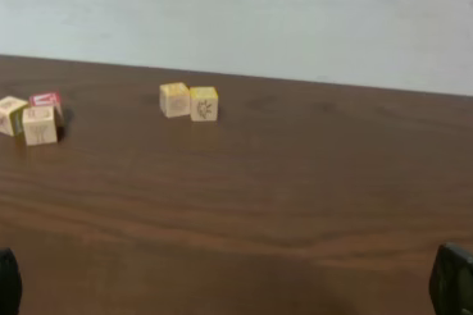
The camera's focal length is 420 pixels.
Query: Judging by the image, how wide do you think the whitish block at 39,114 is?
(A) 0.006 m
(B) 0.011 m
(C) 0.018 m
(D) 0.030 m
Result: D
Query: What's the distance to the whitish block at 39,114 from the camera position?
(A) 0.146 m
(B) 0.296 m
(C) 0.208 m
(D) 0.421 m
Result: D
